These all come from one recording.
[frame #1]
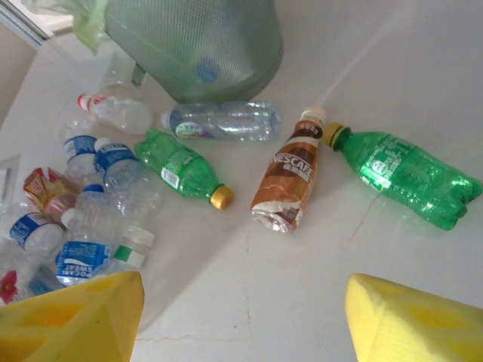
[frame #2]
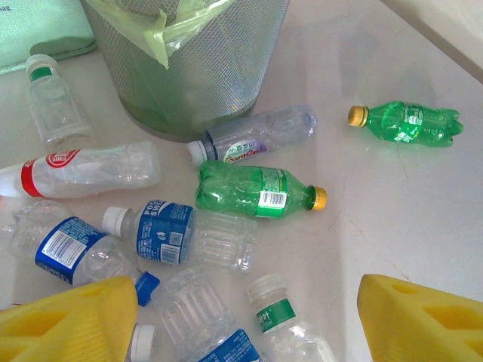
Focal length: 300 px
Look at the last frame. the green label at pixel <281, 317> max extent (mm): 35
